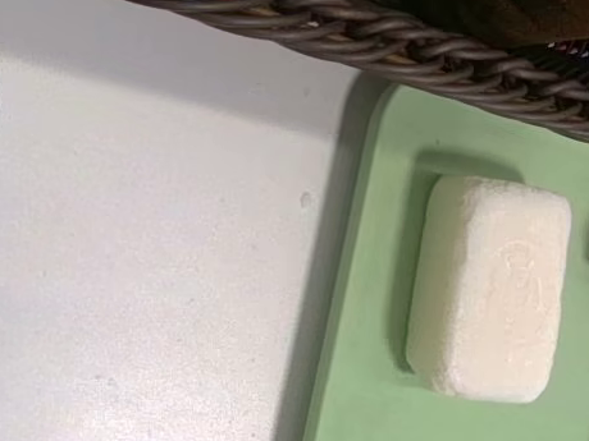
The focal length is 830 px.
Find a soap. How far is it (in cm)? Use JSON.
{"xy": [488, 286], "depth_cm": 31.5}
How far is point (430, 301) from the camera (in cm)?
31.8
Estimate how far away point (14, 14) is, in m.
0.27
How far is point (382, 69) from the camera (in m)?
0.22
